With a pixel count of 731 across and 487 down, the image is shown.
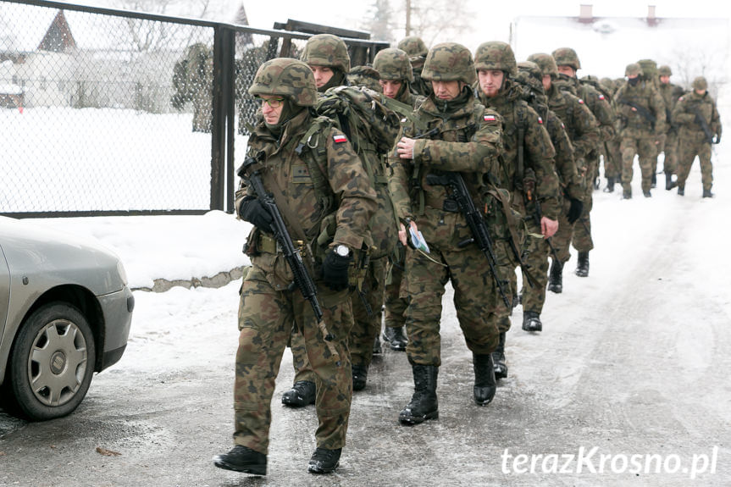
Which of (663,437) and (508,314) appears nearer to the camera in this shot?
(663,437)

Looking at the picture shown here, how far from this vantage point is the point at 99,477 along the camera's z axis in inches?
356

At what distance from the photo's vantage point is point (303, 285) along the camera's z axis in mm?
9016

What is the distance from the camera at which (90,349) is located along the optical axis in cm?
1102

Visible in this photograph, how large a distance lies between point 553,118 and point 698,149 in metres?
21.2

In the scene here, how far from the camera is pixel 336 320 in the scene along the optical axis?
949 cm

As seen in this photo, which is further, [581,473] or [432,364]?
[432,364]

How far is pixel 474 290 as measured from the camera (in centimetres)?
1161

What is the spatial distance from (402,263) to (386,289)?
41.6 inches

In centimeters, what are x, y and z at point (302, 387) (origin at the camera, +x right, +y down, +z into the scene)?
(-38, 87, 1173)

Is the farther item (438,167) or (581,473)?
(438,167)

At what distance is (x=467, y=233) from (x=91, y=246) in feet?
7.28

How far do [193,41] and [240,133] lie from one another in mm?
1983

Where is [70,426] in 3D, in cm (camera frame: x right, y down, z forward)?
(-159, 98, 1046)

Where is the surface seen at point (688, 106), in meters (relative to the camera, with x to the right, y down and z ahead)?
(6.01, -2.55, 36.19)

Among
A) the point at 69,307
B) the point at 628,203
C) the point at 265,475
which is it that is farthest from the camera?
the point at 628,203

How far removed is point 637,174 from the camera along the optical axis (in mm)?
48781

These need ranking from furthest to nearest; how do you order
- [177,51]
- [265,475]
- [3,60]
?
[177,51] → [3,60] → [265,475]

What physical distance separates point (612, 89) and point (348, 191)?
3367 cm

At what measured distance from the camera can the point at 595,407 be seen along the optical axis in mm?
11812

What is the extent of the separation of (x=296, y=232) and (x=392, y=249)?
1325mm

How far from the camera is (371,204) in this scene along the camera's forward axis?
9250mm

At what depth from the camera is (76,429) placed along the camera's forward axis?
1036cm
